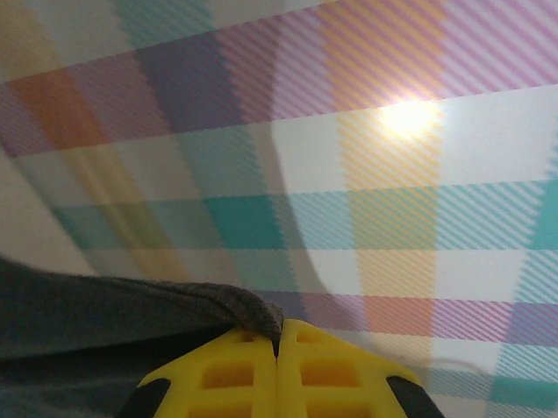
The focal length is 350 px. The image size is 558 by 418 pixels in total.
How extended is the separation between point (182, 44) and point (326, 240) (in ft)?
0.857

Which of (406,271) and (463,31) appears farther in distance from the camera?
(406,271)

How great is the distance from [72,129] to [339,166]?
0.313 meters

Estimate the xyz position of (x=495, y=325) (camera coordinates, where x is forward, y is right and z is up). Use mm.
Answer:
(442, 278, -150)

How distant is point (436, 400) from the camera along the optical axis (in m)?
0.602

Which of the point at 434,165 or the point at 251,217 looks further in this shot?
the point at 251,217

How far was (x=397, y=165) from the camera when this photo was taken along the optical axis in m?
0.332

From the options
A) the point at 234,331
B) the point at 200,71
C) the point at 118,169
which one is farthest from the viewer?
the point at 118,169

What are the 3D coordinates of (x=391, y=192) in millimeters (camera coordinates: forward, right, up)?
(354, 115, 17)

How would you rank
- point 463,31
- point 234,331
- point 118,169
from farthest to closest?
point 118,169 → point 463,31 → point 234,331

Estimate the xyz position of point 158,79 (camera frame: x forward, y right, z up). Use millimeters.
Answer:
(333, -118, 127)

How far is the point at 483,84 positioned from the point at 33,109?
0.463 meters

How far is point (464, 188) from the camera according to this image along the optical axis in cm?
33.1

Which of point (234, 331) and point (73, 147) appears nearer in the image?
point (234, 331)

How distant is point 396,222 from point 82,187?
1.331ft

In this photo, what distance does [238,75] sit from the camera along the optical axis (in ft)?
1.025

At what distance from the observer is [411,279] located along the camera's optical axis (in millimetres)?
427

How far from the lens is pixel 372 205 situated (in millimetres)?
369

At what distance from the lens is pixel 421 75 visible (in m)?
0.276

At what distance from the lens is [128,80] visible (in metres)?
0.341

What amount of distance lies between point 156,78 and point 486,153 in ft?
1.030

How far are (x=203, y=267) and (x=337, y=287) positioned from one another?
0.198 m

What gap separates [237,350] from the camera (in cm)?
7.3
